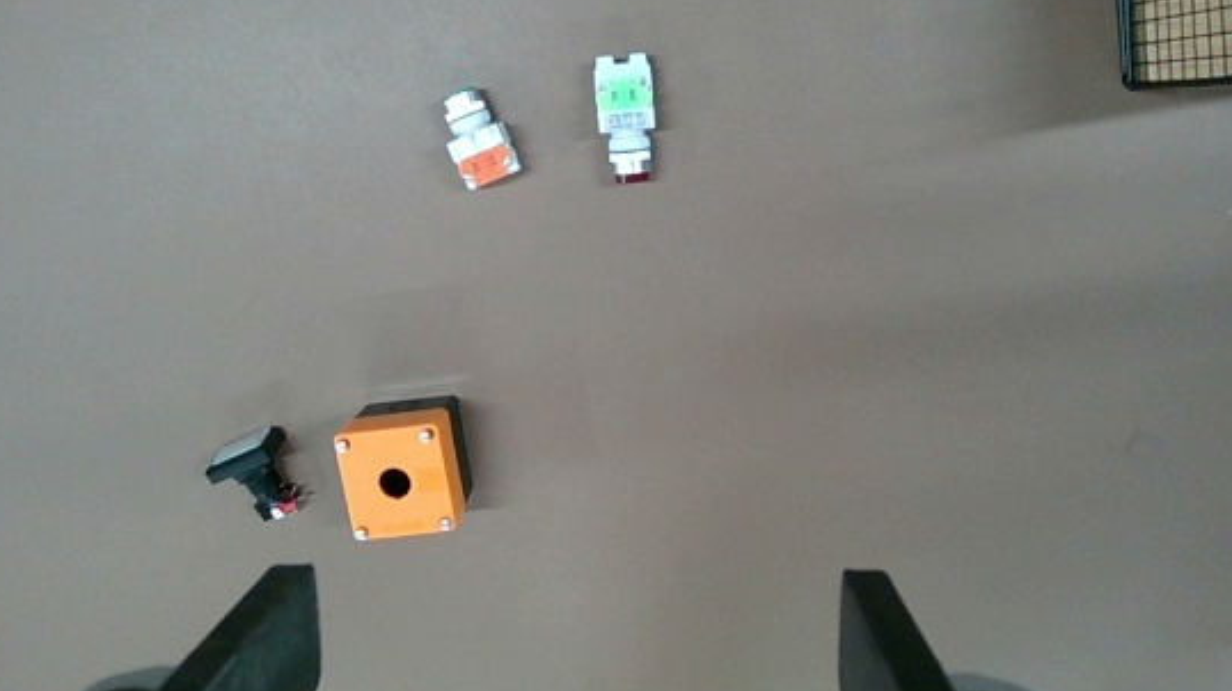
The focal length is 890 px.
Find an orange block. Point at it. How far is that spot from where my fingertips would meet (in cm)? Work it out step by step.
Where the fingertips would meet: at (578, 619), depth ≈ 16.4 cm
Orange block: at (401, 451), depth ≈ 58.9 cm
Forward = object depth - fingertip depth = 58.9 - 16.4 = 42.5 cm
Right of the fingertips ≈ -14.4 cm
Down from the fingertips ≈ 4.9 cm
Total distance = √(forward² + right² + down²) = √(42.5² + (-14.4)² + 4.9²) = 45.1 cm
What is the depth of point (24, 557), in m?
0.675
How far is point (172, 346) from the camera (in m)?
0.641
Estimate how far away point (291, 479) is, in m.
0.660
